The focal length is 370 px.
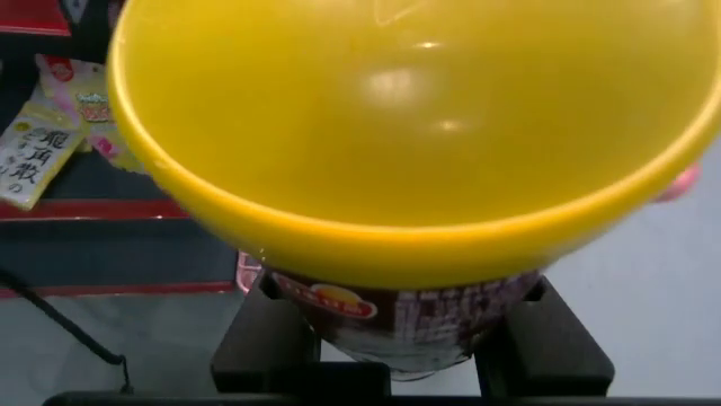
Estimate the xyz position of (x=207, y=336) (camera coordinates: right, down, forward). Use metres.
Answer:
(-0.416, 0.367, 1.045)

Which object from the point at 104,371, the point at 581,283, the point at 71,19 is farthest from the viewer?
the point at 581,283

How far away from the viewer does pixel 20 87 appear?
74.2 cm

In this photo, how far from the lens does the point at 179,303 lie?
106.4cm

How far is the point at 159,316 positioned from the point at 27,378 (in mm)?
324

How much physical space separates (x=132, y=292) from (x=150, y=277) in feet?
0.247

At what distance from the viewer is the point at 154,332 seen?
1.030 m

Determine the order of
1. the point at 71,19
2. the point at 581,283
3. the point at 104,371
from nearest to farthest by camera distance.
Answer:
the point at 71,19 → the point at 104,371 → the point at 581,283

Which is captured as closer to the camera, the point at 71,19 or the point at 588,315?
the point at 71,19

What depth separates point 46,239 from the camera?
1.007m

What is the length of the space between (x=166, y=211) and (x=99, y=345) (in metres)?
0.579

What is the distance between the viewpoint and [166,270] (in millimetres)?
1014

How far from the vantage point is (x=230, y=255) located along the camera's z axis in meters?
1.044

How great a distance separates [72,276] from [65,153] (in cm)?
47.5

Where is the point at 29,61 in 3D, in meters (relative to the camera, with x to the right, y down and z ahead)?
(-0.639, -0.283, 0.733)

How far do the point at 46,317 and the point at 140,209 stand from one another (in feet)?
2.004

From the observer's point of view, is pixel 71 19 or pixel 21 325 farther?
pixel 21 325

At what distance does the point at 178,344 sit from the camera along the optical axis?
3.371 ft

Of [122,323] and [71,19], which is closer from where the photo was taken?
[71,19]

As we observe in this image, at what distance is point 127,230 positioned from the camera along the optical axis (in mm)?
1039

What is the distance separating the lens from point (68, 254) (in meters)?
1.000

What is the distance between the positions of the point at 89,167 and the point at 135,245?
398 millimetres

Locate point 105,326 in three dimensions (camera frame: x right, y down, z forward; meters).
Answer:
(-0.684, 0.329, 1.017)
